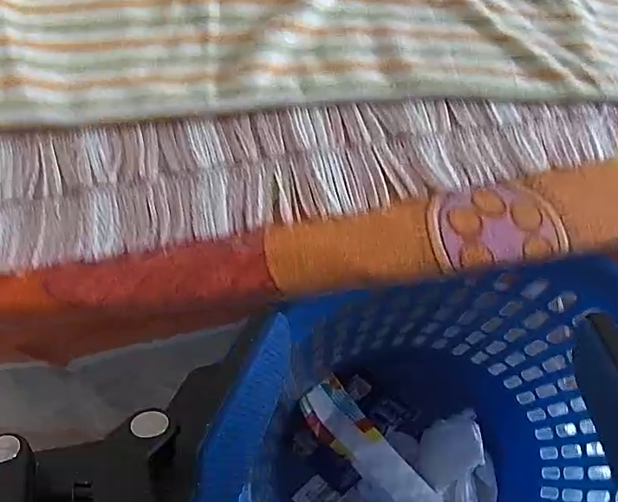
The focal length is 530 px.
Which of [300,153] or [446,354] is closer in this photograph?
[300,153]

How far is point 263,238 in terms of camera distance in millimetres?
170

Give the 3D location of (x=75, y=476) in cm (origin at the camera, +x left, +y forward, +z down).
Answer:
(4.1, 7.9, 3.8)

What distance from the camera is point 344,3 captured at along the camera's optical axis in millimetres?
197

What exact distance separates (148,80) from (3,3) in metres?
0.079

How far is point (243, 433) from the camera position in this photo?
95 mm

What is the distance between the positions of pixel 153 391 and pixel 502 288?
0.989 feet

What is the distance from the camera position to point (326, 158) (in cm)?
18.1

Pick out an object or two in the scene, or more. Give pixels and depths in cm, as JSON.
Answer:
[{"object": "orange bedspread", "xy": [338, 243], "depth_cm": 17.2}]

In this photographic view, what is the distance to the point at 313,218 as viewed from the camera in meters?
0.173

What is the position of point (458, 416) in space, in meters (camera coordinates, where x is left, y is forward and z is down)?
(-0.111, 0.394, 0.132)

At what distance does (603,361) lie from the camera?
0.089 m

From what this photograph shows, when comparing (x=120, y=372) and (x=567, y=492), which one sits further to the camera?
(x=120, y=372)

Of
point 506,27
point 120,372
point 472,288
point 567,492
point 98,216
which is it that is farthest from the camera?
point 120,372

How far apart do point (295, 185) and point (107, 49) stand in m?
0.090

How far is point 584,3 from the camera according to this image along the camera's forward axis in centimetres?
21.3

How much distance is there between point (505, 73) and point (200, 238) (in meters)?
0.134

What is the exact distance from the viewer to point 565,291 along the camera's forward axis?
0.255 metres
